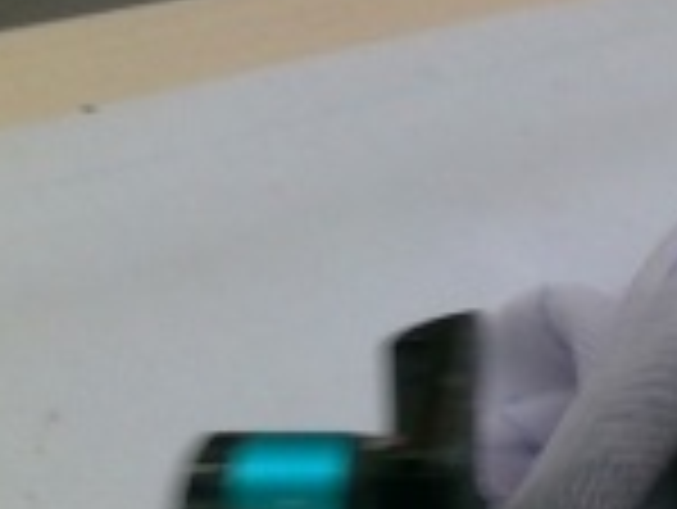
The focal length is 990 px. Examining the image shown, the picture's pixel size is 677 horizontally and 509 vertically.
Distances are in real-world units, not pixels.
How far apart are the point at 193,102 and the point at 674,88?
0.440 feet

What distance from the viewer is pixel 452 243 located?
0.760 ft

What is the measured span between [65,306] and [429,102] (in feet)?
0.36

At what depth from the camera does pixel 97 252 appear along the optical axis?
8.97 inches

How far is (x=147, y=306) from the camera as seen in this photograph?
21.6 centimetres

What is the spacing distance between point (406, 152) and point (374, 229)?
3.1cm

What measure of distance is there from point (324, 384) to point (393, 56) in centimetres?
12.1

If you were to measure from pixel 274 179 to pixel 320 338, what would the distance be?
0.173ft

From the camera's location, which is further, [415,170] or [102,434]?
[415,170]

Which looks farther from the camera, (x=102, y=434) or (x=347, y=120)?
(x=347, y=120)

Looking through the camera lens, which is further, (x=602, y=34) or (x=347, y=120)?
(x=602, y=34)

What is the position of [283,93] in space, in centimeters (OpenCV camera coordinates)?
(-1.3, -4.2, 27.3)

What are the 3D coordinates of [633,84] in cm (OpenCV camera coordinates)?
(8.6, -5.0, 28.2)

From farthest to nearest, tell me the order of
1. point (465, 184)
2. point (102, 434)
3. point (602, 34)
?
1. point (602, 34)
2. point (465, 184)
3. point (102, 434)

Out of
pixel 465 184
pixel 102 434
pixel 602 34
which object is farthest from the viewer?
pixel 602 34

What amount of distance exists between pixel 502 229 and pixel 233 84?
86mm

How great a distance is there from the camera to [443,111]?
0.27 metres

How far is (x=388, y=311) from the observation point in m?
0.21

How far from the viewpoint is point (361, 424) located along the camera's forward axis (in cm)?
19.2

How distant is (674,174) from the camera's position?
251mm

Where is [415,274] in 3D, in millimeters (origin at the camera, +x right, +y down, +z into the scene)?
(18, 5, 223)

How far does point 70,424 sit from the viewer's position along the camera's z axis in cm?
19.4

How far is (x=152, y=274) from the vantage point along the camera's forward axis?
22.3cm
